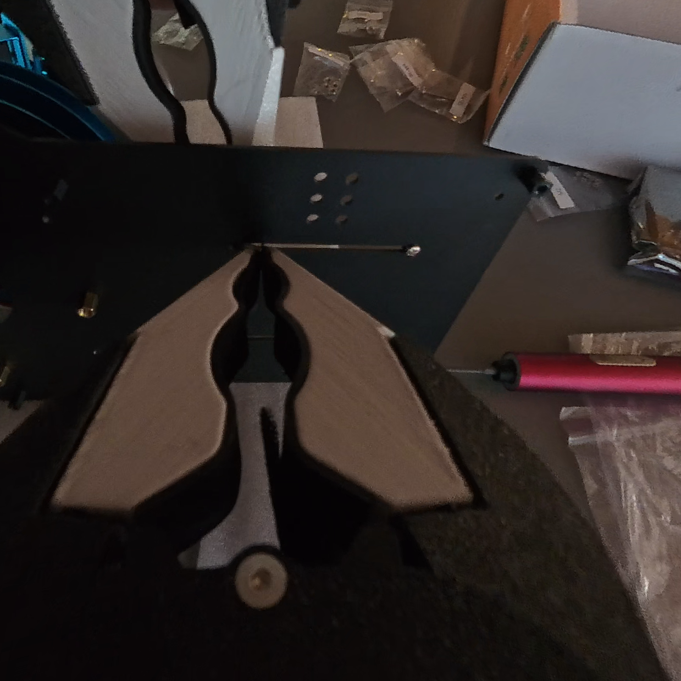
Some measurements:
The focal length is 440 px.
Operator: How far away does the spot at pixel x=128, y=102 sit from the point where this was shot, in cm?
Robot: 12.2 centimetres.
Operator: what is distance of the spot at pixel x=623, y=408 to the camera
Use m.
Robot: 0.258 metres.
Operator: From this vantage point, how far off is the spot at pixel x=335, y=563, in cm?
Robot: 20.2 centimetres.
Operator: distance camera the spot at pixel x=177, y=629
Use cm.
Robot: 4.8 centimetres.
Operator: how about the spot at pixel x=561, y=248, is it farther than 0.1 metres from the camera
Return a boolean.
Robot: True
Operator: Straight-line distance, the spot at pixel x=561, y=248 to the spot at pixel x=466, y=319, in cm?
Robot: 8.5 centimetres.
